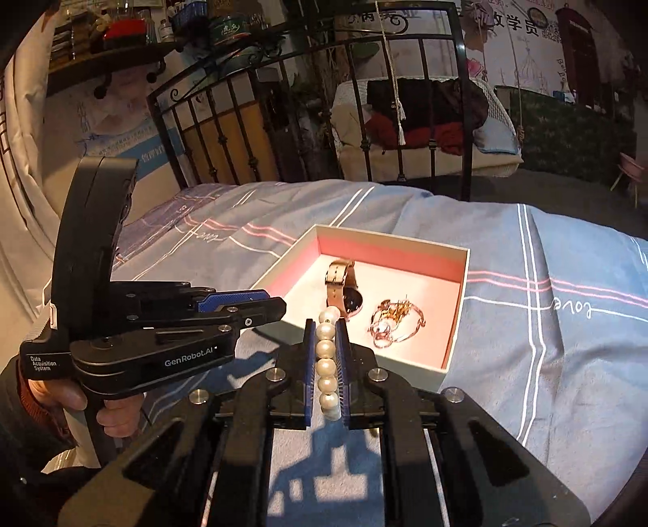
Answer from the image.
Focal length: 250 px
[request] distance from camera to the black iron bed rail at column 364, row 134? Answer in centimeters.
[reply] approx. 75.8 cm
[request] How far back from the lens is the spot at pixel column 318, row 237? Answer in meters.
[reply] approx. 0.338 m
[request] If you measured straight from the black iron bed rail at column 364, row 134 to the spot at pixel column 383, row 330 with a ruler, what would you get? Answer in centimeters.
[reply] approx. 72.6 cm
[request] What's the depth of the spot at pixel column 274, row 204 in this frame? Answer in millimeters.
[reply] approx. 503 mm
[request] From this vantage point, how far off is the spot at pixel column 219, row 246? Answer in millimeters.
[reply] approx. 402 mm
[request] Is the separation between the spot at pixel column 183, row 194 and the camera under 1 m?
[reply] yes
